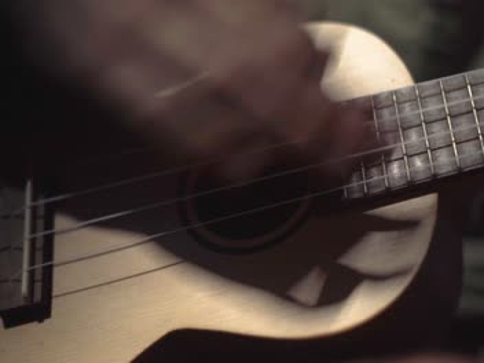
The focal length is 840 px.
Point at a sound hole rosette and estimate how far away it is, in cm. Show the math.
Pixel: (241, 213)
Edge pixels: (179, 213), (308, 209)
Size in pixels = sqrt((308 - 179)**2 + (213 - 209)**2) = 129 px
Actual size ~ 5.6 cm
Depth = focal length * actual size / size in pixels = 840 * 5.6 / 129 = 36.5 cm
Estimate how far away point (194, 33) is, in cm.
37.4
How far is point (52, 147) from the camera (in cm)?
39.5
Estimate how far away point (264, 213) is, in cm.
36.5
